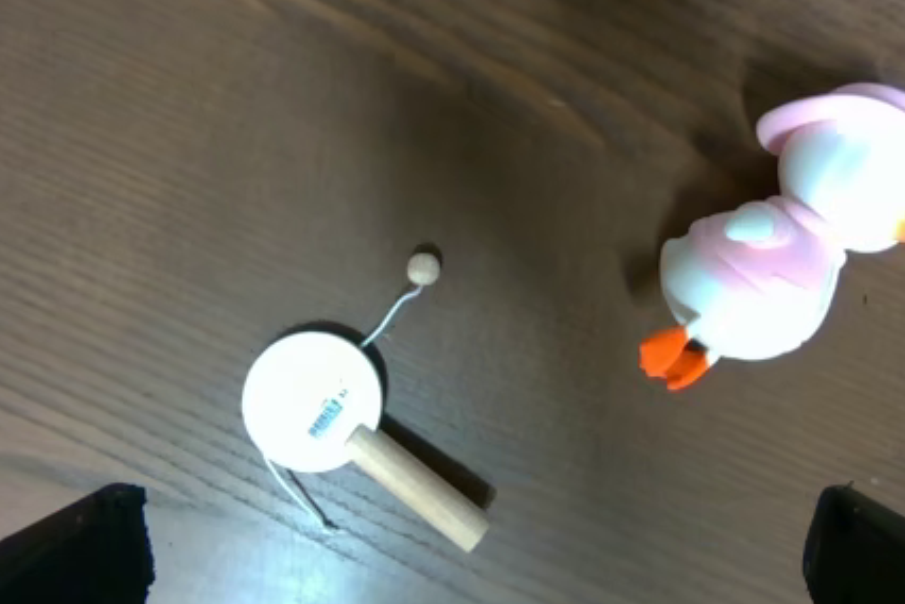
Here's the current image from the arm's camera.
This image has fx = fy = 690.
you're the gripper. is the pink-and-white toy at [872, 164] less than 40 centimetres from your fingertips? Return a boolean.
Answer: true
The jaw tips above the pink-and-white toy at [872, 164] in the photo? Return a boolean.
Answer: false
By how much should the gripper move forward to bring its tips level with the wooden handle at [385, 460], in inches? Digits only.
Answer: 4.8
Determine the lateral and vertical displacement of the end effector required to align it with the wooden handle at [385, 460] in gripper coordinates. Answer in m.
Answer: 0.029 left and 0.094 down
